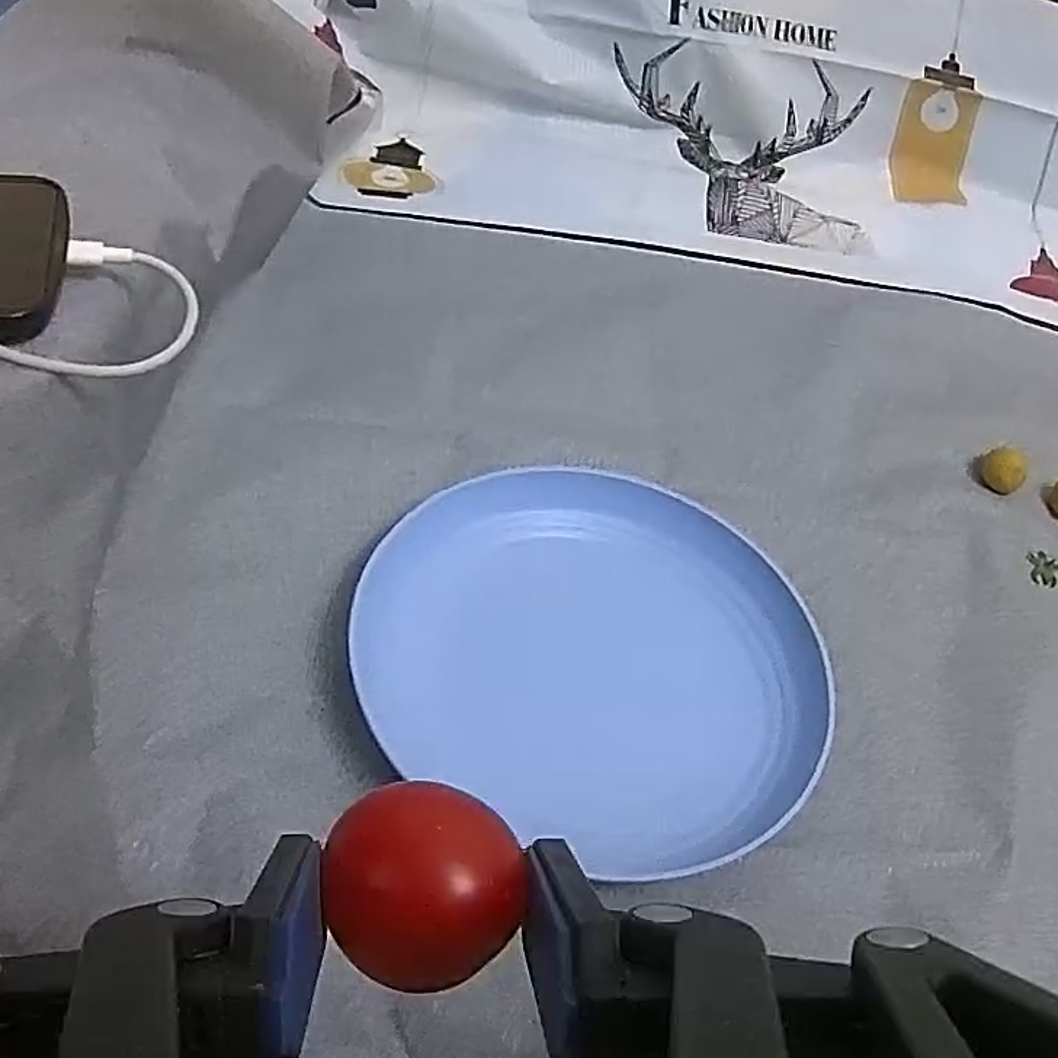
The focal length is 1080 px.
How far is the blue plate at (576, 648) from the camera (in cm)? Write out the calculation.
True span ≈ 20.0 cm
Edge pixels: (376, 547), (814, 782)
Span in the image = √((814 − 376)² + (782 − 547)²) = 497 px
Depth = focal length × true span ÷ span in the image = 1080 × 20.0 ÷ 497 = 43.5 cm
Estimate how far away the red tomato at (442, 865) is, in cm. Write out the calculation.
True span ≈ 2.7 cm
Edge pixels: (340, 947), (500, 819)
Span in the image = √((500 − 340)² + (947 − 819)²) = 205 px
Depth = focal length × true span ÷ span in the image = 1080 × 2.7 ÷ 205 = 14.2 cm
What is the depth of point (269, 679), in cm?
41.4
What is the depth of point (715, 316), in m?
0.606
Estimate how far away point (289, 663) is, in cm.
42.0
